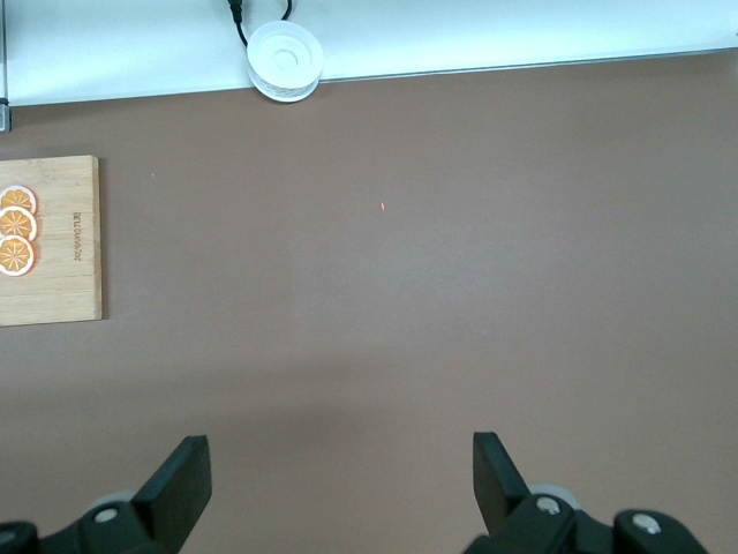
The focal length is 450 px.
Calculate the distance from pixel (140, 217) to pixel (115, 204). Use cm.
4.1 cm
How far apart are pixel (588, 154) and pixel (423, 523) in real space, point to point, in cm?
57.8 cm
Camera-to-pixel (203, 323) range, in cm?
63.7 cm
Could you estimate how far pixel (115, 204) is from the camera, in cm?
64.9 cm
